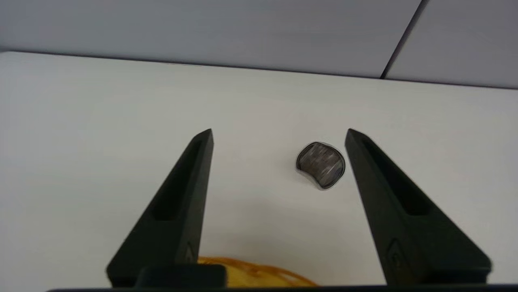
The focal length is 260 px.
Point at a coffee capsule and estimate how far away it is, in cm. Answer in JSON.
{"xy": [320, 164], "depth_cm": 17.6}
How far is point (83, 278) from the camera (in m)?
0.201
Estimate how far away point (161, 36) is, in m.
0.226
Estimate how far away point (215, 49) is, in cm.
22.9
